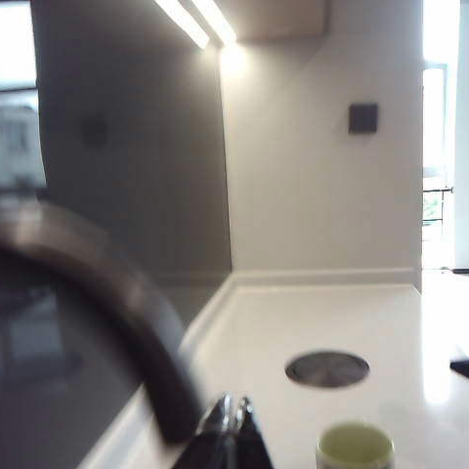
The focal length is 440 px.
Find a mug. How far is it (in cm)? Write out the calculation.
Pixel: (350, 445)
Opposite edges: (318, 445), (393, 445)
Apparent size = 393 - 318 = 75 px
Physical size ~ 8.6 cm
Distance = focal length * physical size / apparent size = 440 * 8.6 / 75 = 50.5 cm
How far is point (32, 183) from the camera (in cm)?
49.8
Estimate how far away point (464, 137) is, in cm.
391.8
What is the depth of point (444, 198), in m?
4.051
